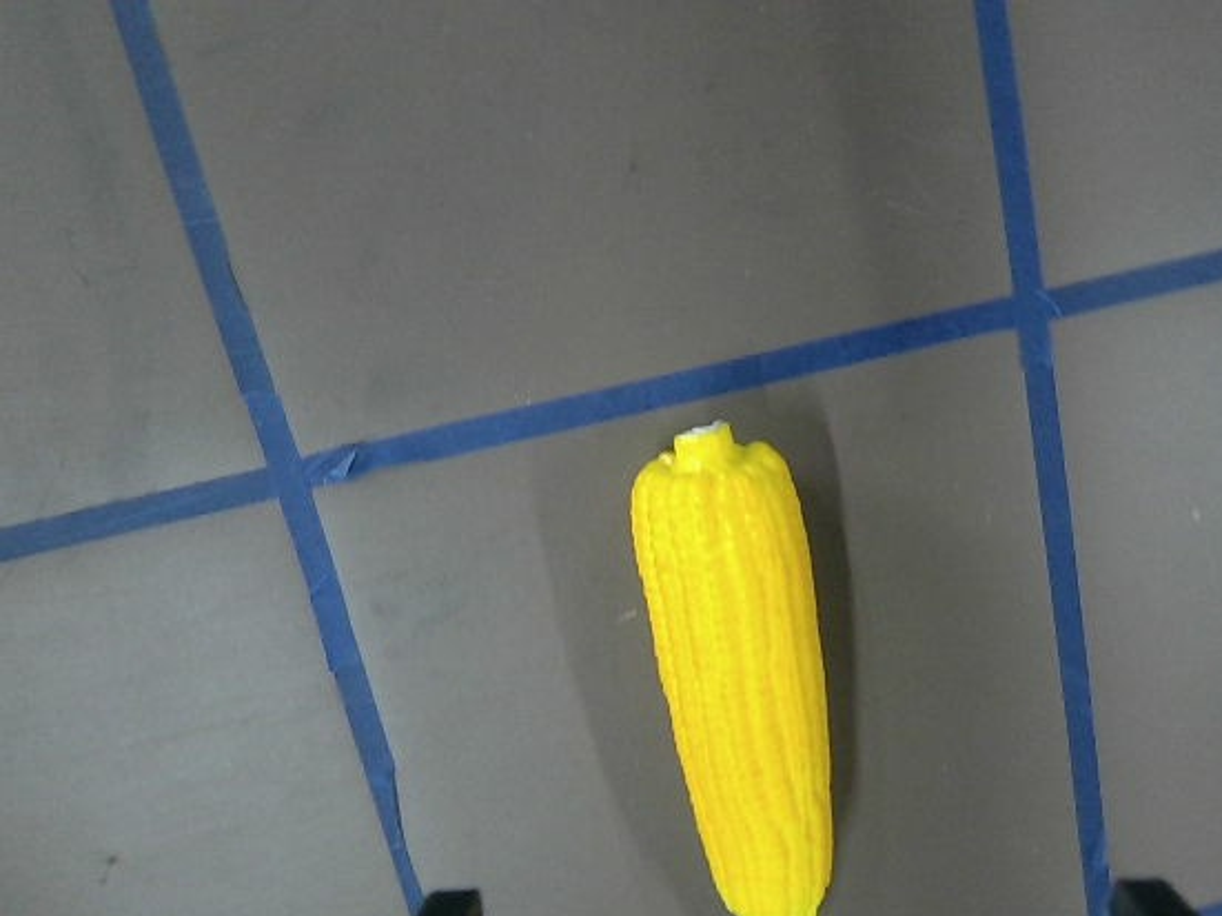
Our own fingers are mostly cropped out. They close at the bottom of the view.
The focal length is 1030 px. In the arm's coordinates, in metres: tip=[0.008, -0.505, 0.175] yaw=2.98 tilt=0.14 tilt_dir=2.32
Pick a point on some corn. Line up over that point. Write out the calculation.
Corn: at (732, 708)
Where the gripper would land: (707, 649)
Offset right in the picture ≈ 0.007 m
Offset up in the picture ≈ -0.019 m
Picture right, in the arm's axes = (cos(yaw), sin(yaw)) = (cos(2.98), sin(2.98)) = (-0.987, 0.161)
Picture up, in the arm's axes = (-sin(yaw), cos(yaw)) = (-0.161, -0.987)
Move = offset right × picture right + offset up × picture up = 0.007 × (-0.987, 0.161) + (-0.019) × (-0.161, -0.987) = (-0.004, 0.020) m
Target = tip + move = (0.008, -0.505) + (-0.004, 0.020) = (0.004, -0.485) m
Length of the move = √((-0.004)² + 0.020²) = 0.02040 m
Already lined up (within 0.02 m)? 0.02040 ≥ 0.02, so no
